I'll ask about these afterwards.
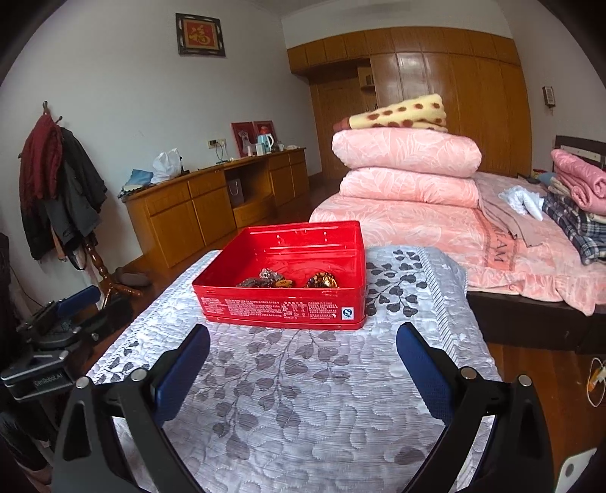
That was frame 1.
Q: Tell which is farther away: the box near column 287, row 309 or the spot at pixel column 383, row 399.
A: box near column 287, row 309
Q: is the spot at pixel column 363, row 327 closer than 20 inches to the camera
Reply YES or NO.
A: YES
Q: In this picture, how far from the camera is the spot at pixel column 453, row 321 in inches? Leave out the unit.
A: 10.3
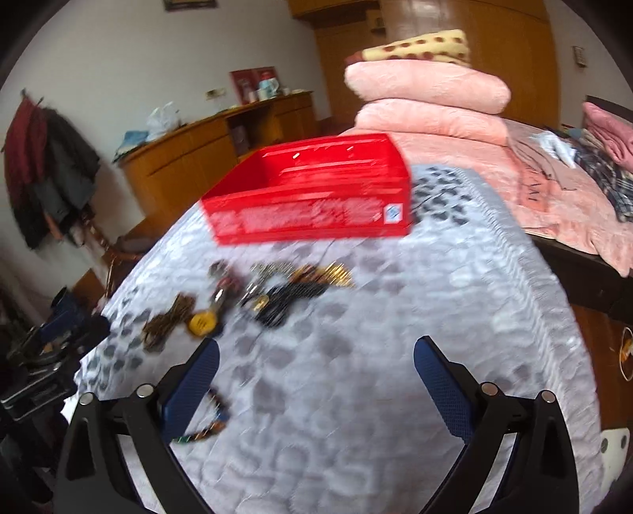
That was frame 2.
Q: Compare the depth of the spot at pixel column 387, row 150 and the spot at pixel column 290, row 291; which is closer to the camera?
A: spot at pixel column 290, row 291
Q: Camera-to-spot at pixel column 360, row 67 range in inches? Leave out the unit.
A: 27.4
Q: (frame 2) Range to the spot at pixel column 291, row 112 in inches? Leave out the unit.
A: 85.1
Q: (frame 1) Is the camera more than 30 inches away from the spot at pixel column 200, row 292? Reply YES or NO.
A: NO
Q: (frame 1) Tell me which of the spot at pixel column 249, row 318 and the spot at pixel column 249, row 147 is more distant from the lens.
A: spot at pixel column 249, row 147
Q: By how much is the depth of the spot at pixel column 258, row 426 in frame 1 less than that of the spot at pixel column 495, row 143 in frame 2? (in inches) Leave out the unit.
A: 17.7
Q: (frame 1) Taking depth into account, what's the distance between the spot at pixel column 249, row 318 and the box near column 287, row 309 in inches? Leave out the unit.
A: 2.5
